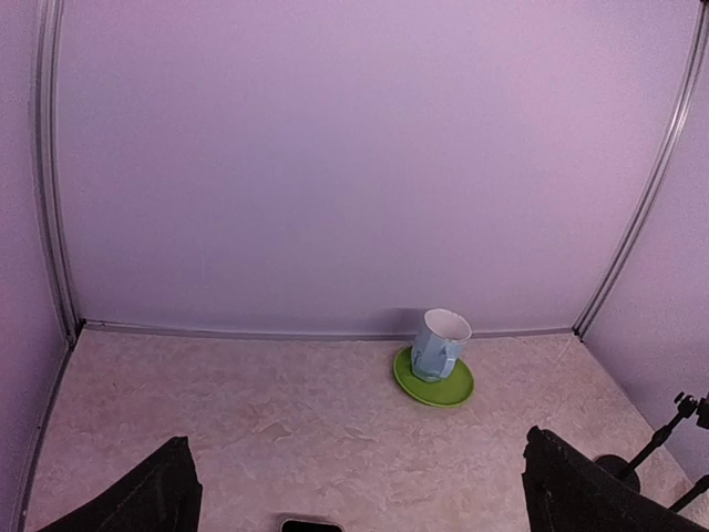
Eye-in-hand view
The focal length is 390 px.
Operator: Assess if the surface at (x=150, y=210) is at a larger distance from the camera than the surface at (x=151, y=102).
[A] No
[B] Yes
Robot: B
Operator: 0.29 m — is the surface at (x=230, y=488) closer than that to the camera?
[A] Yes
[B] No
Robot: B
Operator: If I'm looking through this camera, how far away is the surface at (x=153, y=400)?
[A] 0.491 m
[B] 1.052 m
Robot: A
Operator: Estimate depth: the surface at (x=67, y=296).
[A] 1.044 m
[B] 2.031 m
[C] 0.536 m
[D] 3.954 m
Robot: C
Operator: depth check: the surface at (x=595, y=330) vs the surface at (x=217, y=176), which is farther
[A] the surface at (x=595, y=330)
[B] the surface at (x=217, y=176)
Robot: A
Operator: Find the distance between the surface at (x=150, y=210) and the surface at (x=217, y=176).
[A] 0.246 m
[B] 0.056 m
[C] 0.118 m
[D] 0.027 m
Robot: C
